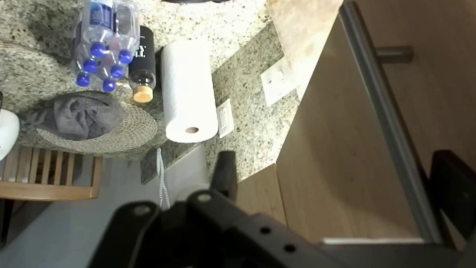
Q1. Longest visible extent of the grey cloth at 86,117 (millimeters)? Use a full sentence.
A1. Judging from the image, the grey cloth at 86,117 is about 321 millimeters long.

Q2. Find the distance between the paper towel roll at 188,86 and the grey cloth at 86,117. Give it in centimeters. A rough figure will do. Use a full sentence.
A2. The paper towel roll at 188,86 and the grey cloth at 86,117 are 33 centimeters apart.

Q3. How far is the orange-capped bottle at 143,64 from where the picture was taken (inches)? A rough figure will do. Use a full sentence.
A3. Looking through the camera, the orange-capped bottle at 143,64 is about 38 inches away.

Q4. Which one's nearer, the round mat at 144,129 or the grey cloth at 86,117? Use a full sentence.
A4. Of the round mat at 144,129 and the grey cloth at 86,117, the camera is closer to the grey cloth.

